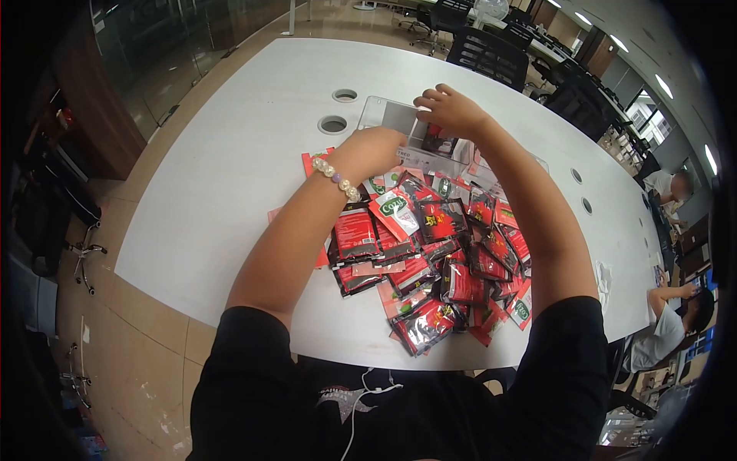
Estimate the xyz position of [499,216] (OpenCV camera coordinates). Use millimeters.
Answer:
(254, -26, 400)

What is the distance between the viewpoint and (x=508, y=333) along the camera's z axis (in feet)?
1.06

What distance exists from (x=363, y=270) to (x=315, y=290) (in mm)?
74

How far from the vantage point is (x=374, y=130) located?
0.908 feet

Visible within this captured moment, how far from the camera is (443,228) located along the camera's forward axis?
347mm

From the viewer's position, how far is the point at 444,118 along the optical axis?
343mm

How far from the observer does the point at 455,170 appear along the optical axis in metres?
0.44

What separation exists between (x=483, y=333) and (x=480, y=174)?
0.31 m

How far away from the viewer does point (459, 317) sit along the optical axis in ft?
1.04

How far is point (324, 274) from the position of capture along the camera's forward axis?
0.33m

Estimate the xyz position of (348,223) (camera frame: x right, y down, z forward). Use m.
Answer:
(-0.027, -0.010, 0.349)

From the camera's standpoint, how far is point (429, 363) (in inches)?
11.76

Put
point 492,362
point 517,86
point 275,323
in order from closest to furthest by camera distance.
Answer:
1. point 275,323
2. point 492,362
3. point 517,86

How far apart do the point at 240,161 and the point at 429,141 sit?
384 mm

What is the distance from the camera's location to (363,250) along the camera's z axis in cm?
32.6

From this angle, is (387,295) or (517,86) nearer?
(387,295)

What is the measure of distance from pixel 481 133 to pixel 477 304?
262 mm

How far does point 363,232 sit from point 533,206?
234 millimetres

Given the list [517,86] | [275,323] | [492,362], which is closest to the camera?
[275,323]

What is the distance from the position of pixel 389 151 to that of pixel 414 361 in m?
0.29

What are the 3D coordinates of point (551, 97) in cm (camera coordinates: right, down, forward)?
(123.3, -88.8, 100.9)

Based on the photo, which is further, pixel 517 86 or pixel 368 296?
pixel 517 86
